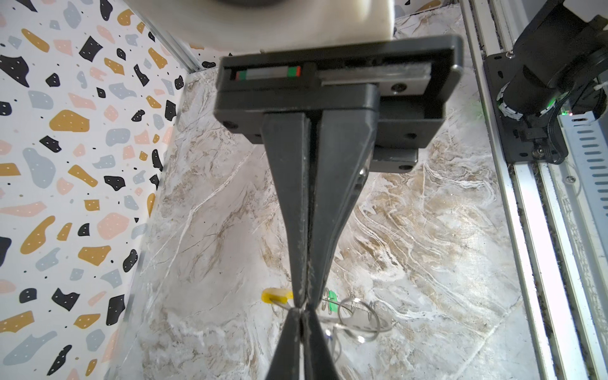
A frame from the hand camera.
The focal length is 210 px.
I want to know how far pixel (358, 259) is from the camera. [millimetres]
362 mm

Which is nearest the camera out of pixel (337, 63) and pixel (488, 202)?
pixel (337, 63)

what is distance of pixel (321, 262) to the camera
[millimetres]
90 mm

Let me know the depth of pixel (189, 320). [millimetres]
422 mm

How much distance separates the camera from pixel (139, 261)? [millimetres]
527 mm

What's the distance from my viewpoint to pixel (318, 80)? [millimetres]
86 mm

